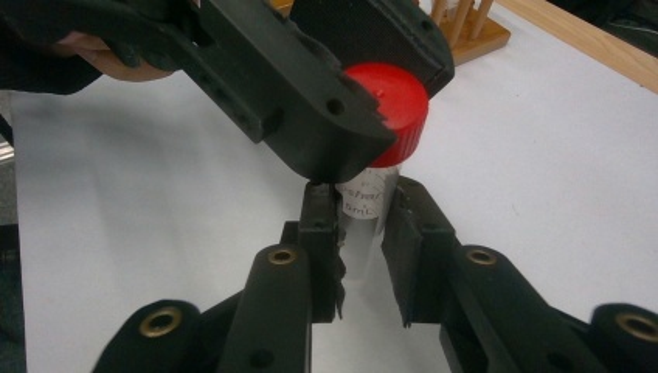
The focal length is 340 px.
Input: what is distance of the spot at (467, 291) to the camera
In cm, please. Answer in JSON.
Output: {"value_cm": 6.2}
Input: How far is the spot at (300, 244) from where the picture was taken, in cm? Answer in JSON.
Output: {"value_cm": 7.6}
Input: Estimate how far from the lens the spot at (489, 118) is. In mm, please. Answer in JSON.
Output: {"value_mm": 283}
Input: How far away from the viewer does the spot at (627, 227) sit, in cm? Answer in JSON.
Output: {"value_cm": 22.5}
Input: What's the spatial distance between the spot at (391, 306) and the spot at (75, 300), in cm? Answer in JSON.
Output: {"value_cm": 18.2}
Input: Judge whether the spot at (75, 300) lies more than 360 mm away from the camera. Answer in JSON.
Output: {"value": false}
